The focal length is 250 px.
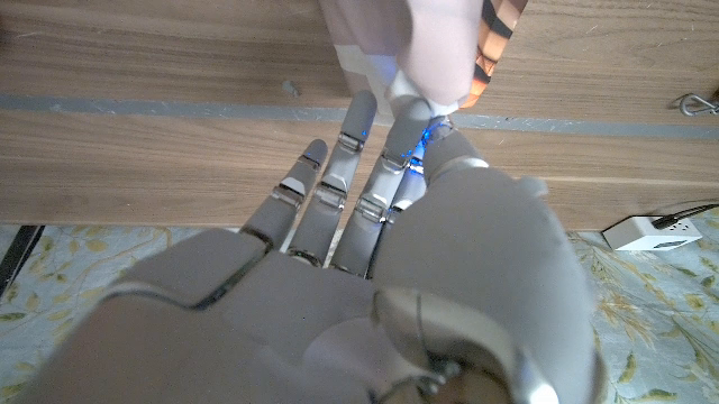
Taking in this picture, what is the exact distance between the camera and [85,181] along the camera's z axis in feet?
1.208

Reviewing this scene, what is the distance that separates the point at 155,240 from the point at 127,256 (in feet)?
0.164

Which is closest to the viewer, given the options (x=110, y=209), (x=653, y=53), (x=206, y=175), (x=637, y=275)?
(x=653, y=53)

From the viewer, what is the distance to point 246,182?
0.387 m

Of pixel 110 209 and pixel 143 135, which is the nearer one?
pixel 143 135

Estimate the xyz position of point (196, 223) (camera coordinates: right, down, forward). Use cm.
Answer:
(-32.0, 2.3, 47.6)

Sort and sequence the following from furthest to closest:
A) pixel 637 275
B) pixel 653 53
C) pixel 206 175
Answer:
1. pixel 637 275
2. pixel 206 175
3. pixel 653 53

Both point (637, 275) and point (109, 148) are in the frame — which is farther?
point (637, 275)

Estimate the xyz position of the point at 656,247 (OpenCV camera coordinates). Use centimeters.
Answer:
(63.0, 7.3, 53.8)

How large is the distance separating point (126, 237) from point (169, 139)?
0.314 m

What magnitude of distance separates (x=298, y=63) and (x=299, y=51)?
0.038ft

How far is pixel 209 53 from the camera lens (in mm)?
235

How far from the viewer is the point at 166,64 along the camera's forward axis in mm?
242

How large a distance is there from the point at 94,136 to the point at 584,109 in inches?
23.61

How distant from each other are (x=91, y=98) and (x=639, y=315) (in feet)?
2.736

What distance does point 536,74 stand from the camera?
0.877 ft

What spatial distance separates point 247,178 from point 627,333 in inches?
25.58

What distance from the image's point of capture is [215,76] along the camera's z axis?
25.4cm

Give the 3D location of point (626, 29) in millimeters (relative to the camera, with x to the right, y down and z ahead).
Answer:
(247, -158, 236)

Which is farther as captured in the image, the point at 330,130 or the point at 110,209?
the point at 110,209

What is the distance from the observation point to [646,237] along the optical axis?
1.664ft

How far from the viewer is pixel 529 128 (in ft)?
1.069

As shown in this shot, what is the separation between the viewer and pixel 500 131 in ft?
1.077
